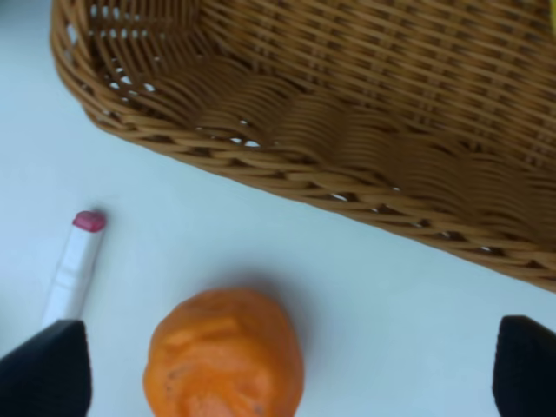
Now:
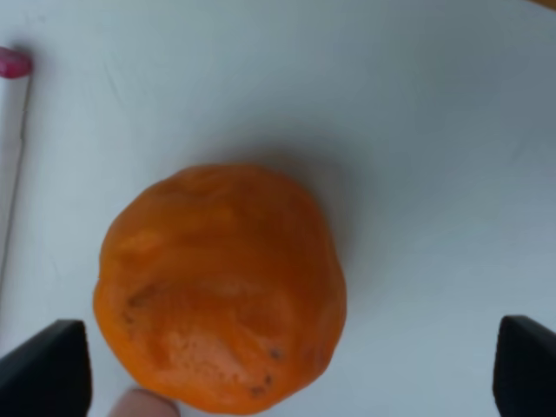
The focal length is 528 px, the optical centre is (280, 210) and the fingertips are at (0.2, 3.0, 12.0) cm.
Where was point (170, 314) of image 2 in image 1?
[193, 385]
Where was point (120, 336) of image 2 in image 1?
[161, 399]
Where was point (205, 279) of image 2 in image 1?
[216, 362]
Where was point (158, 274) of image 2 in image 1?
[187, 359]
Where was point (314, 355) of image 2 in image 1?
[282, 411]
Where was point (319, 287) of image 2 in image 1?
[286, 366]
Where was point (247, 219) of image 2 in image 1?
[243, 325]
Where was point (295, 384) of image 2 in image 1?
out of view
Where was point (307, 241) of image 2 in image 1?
[279, 338]
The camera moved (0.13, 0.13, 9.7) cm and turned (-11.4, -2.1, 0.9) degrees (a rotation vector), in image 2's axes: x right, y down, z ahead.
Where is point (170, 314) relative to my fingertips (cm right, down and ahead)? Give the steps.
Match in image 1: (193, 385)
Lens distortion: small
Corrected for the turn = (193, 385) rotated by (11.4, 2.1, -0.9) degrees = (218, 275)
Shift in x = 218 − 170 = 48 px
Pixels from centre = 218 − 280 = -62 px
Depth = (focal length × move right − pixels from centre × move ahead) ÷ shift = (528 × 0.13 − (-62) × 9.7) ÷ 48 = (68.64 − (-601.4)) ÷ 48 = 670.04 ÷ 48 = 14.0 cm
Right of the camera = (x − centre x) × depth ÷ focal length = (170 − 280) × 14.0 ÷ 528 = -2.9 cm
Down from the camera = (y − centre y) × depth ÷ focal length = (314 − 210) × 14.0 ÷ 528 = 2.8 cm
Offset = (right, down, depth) − fingertips = (-2.9, 2.8, 14.0) − (0.2, 3.0, 12.0) = (-3.1, -0.2, 2.0) cm
Between the fingers? no
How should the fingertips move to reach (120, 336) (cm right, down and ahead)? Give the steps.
Match in image 1: (161, 399)
Lens distortion: small
Corrected for the turn = (161, 399) rotated by (11.4, 2.1, -0.9) degrees = (189, 288)
Shift in x = 189 − 120 = 69 px
Pixels from centre = 189 − 280 = -91 px
Depth = (focal length × move right − pixels from centre × move ahead) ÷ shift = (528 × 0.13 − (-91) × 9.7) ÷ 69 = (68.64 − (-882.7)) ÷ 69 = 951.34 ÷ 69 = 13.8 cm
Right of the camera = (x − centre x) × depth ÷ focal length = (120 − 280) × 13.8 ÷ 528 = -4.2 cm
Down from the camera = (y − centre y) × depth ÷ focal length = (336 − 210) × 13.8 ÷ 528 = 3.3 cm
Offset = (right, down, depth) − fingertips = (-4.2, 3.3, 13.8) − (0.2, 3.0, 12.0) = (-4.4, 0.3, 1.8) cm
Between the fingers? no
